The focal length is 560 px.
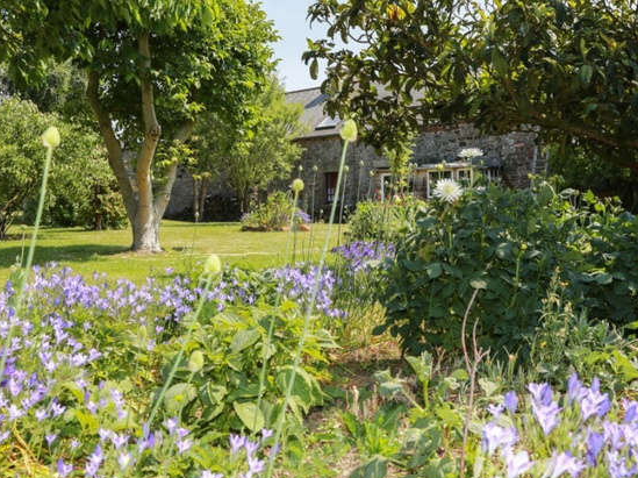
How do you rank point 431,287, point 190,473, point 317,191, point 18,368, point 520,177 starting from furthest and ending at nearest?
point 317,191
point 520,177
point 431,287
point 18,368
point 190,473

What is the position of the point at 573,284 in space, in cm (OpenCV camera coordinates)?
(145, 26, 322)

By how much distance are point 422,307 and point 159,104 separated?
816 centimetres

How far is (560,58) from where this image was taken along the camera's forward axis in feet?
13.6

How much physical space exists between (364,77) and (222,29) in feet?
23.7

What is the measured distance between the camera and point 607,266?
11.7ft

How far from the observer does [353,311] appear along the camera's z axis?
13.7 feet

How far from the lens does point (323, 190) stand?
26534 mm

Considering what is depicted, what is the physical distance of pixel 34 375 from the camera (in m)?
2.18

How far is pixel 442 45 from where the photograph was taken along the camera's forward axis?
4471mm

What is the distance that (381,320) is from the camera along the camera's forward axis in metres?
4.41

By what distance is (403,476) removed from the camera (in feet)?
7.25

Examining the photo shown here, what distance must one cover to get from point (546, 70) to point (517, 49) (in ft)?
1.24

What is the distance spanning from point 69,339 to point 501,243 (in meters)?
2.40

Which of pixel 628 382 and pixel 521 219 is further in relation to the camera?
pixel 521 219

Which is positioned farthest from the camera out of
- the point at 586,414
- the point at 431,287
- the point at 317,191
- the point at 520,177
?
the point at 317,191

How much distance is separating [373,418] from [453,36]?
127 inches

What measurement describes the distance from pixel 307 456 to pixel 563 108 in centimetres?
386

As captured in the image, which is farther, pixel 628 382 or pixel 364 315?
pixel 364 315

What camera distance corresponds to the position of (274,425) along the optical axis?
82.0 inches

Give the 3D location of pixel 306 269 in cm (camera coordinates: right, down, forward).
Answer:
(-10, 23, 417)

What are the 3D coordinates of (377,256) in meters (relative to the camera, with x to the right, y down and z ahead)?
(0.58, 0.17, 5.58)

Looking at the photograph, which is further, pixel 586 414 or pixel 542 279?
pixel 542 279
